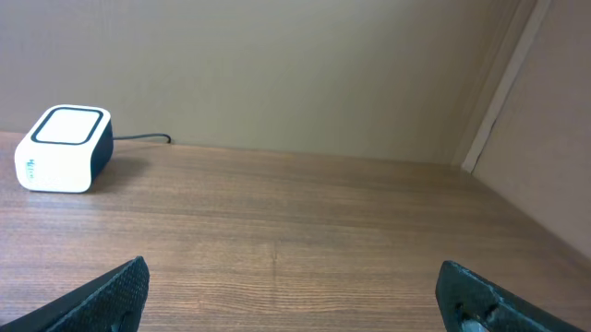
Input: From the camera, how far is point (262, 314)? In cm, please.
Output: 29.1cm
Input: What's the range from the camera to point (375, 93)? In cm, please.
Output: 63.4cm
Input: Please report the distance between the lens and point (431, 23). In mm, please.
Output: 587mm
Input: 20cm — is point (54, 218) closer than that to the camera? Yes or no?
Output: No
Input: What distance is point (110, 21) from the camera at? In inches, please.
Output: 20.0in
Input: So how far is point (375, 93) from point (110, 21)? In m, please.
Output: 0.512m
